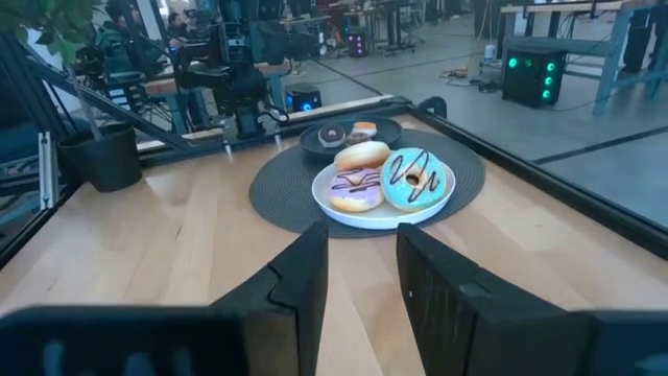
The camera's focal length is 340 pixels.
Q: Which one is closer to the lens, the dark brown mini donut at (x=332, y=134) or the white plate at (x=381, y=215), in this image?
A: the white plate
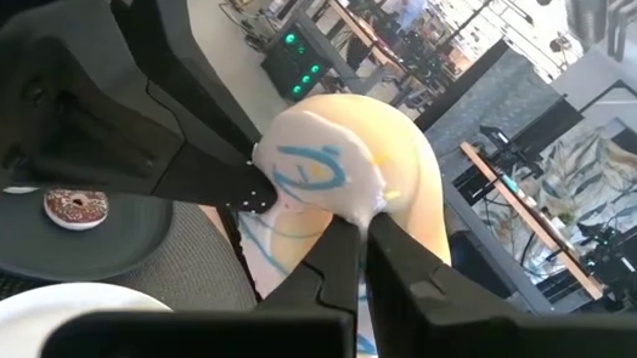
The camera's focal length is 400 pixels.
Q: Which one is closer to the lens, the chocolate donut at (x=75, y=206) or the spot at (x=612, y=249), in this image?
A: the chocolate donut at (x=75, y=206)
